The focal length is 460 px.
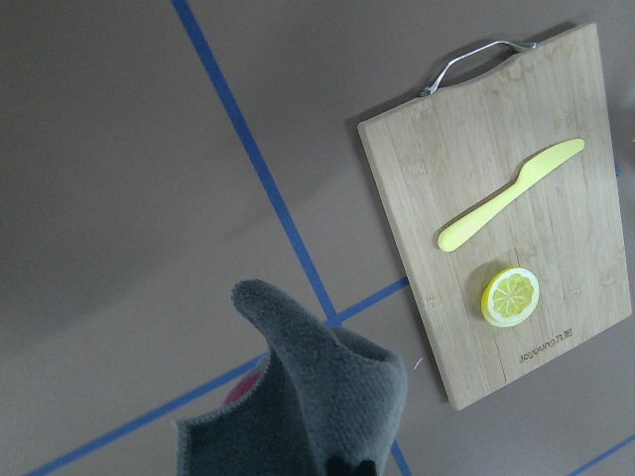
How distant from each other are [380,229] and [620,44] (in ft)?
0.96

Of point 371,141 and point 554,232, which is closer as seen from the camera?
point 371,141

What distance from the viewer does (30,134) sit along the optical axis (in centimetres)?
32.4

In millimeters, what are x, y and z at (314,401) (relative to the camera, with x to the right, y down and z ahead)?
(-1, 55, 159)

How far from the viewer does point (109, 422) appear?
0.40 m

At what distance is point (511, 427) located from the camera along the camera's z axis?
1.812ft

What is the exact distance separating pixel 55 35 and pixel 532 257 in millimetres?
450

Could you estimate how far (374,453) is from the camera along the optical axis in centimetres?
15.3

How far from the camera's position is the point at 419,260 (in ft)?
1.40

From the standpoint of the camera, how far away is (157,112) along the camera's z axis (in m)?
0.34

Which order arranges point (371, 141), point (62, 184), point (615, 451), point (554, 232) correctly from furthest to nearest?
point (615, 451) → point (554, 232) → point (371, 141) → point (62, 184)

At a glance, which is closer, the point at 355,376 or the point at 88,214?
the point at 355,376

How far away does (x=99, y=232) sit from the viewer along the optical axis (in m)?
0.36

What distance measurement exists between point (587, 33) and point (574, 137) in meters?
0.09

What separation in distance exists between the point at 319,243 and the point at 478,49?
21.7cm

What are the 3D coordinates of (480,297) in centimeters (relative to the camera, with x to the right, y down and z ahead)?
(16.2, 5.7, 46.1)

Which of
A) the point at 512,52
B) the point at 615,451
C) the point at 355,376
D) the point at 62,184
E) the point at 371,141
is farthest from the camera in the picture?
the point at 615,451

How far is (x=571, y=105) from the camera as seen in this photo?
426mm

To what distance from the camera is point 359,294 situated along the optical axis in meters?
0.44

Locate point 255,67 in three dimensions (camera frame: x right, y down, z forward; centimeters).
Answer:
(-4.8, -13.3, 35.4)

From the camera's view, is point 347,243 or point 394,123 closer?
point 394,123

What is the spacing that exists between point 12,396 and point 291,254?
0.834 feet

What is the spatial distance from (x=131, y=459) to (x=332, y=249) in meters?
0.27
